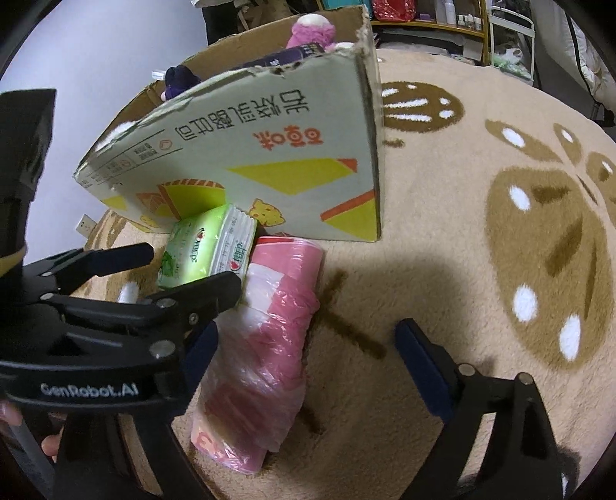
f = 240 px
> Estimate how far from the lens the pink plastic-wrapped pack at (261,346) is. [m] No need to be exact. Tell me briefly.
Measured from the camera, the pink plastic-wrapped pack at (261,346) is 0.10 m away.
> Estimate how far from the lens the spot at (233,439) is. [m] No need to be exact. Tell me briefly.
Measured from the camera, the spot at (233,439) is 0.09 m away.
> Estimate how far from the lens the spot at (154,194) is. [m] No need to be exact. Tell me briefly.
Measured from the camera, the spot at (154,194) is 0.13 m away.
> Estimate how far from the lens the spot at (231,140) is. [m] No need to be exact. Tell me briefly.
Measured from the camera, the spot at (231,140) is 0.08 m away.
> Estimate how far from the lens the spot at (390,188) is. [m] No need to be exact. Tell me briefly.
Measured from the camera, the spot at (390,188) is 0.15 m away.
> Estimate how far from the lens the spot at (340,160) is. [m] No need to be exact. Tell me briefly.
Measured from the camera, the spot at (340,160) is 0.08 m away.
